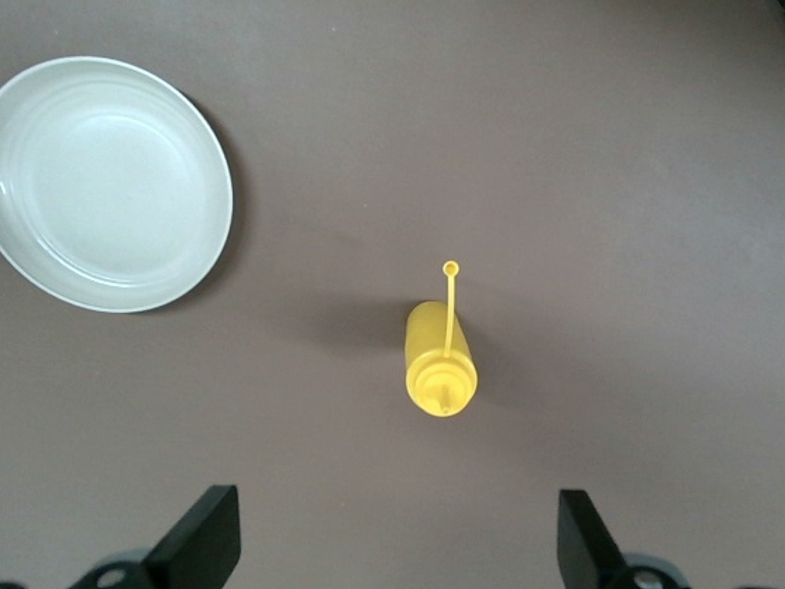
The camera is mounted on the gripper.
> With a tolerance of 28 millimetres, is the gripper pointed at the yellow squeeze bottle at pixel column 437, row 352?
yes
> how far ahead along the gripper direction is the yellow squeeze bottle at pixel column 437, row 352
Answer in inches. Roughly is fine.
8 inches
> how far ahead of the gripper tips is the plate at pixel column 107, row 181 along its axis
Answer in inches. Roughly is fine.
12 inches
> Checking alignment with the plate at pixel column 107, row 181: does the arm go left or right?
left
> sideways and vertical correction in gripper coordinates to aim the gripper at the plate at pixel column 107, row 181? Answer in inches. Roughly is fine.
left: 10 inches / up: 5 inches
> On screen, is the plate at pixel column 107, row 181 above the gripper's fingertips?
yes
